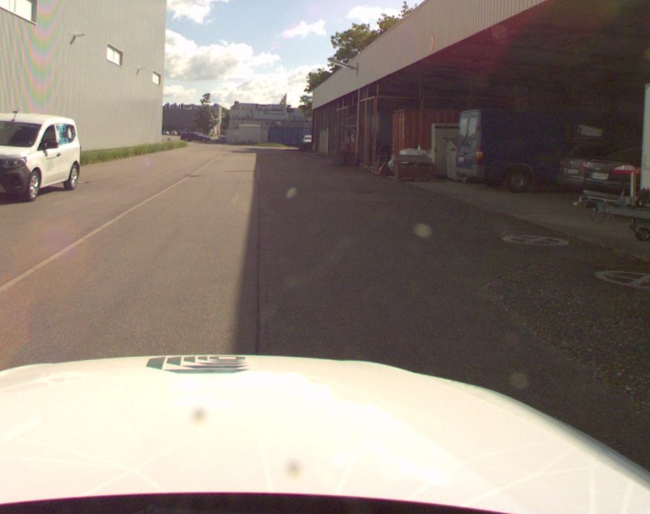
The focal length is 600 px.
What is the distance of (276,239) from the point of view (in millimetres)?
9030

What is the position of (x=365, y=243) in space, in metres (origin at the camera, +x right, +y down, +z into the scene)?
(0.49, -0.21, 8.94)

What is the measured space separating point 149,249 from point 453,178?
15428 millimetres

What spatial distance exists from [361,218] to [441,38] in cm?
790

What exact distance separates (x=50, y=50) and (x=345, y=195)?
16.3 m

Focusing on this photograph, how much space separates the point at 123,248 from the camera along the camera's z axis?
308 inches

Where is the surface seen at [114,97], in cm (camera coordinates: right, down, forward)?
(-1329, -968, 3572)

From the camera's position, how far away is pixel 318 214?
466 inches

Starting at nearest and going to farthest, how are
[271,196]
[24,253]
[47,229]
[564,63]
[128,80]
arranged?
1. [24,253]
2. [47,229]
3. [271,196]
4. [564,63]
5. [128,80]

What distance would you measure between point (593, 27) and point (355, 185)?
920 centimetres

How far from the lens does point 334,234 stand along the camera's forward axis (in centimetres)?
960

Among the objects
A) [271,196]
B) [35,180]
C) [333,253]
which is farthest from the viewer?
[271,196]

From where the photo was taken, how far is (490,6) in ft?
44.3

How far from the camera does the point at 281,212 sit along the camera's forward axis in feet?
39.0

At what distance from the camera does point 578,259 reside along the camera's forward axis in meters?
8.56

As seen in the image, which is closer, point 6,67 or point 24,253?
point 24,253

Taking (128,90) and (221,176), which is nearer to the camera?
(221,176)

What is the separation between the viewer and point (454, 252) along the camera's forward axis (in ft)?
28.4

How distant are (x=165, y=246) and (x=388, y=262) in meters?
2.87

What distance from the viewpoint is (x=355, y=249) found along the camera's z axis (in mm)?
8418

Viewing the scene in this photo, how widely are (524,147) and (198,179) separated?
995 centimetres

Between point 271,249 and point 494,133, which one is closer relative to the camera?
point 271,249

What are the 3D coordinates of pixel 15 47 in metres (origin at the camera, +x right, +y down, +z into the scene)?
(-11.50, -7.51, 19.94)
